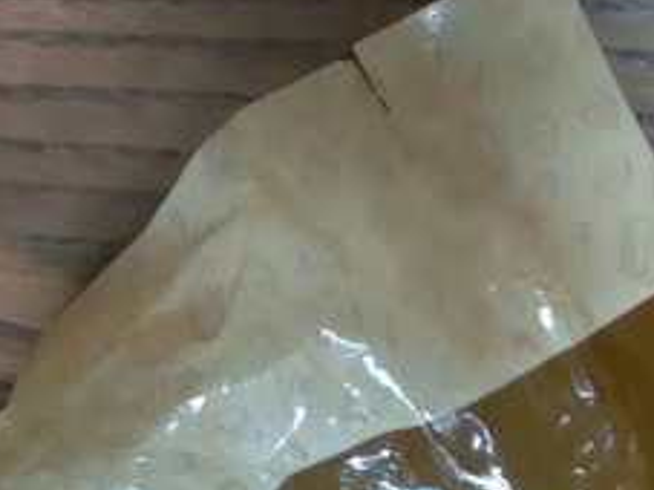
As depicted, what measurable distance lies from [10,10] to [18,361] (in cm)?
5.1

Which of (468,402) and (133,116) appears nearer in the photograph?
(468,402)

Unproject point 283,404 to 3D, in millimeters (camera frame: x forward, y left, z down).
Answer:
(111, 5, 19)

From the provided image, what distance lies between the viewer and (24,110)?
135 mm

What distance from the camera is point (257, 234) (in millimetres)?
111

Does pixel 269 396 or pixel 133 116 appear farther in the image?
pixel 133 116

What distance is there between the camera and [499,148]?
0.370 ft

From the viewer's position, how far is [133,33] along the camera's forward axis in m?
0.13

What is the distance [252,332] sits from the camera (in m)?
0.11

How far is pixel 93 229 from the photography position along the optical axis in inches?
5.38

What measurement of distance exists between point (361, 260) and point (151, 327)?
0.03 m

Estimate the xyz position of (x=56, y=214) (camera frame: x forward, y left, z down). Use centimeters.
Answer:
(13.7, 3.9, -0.4)

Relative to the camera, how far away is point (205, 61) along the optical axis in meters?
0.13

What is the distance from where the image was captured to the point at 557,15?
0.377 feet

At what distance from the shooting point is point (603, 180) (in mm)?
114

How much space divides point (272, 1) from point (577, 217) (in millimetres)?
49

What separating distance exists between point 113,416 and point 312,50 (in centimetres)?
5.4

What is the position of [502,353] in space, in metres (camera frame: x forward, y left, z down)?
(0.110, -0.021, 0.013)

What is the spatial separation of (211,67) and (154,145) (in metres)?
0.01
